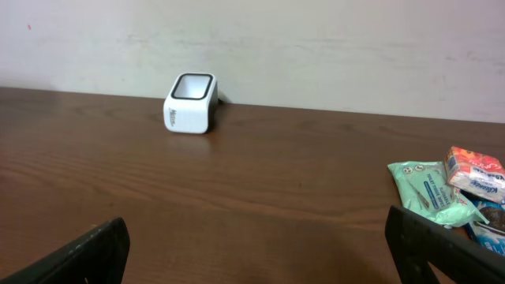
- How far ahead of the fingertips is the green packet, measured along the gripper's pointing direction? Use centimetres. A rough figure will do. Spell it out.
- eighteen centimetres
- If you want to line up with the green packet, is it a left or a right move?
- right
